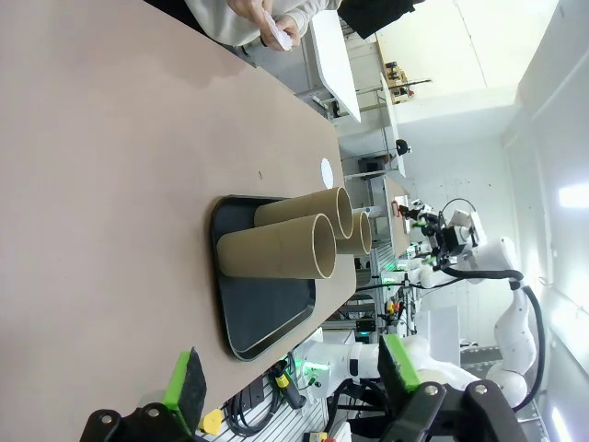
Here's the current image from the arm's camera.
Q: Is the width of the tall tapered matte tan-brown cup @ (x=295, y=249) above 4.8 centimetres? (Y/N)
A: Y
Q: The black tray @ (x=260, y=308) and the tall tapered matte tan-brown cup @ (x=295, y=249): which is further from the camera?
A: the black tray
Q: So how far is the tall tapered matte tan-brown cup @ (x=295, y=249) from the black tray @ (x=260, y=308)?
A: approximately 0.208 metres
